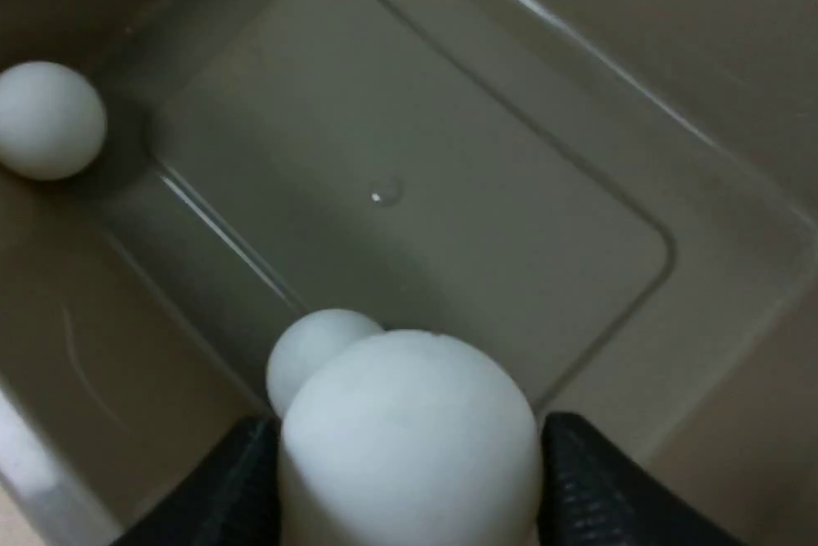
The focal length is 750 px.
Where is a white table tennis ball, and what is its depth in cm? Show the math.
Pixel: (40, 112)
Edge pixels: (1, 162), (84, 78)
Size in pixels = sqrt((84 - 1)^2 + (162 - 78)^2) = 118 px
Physical size: about 3.9 cm
Distance = focal length * physical size / size in pixels = 750 * 3.9 / 118 = 24.8 cm
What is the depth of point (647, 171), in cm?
24.4
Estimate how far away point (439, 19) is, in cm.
26.8
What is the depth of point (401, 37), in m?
0.268
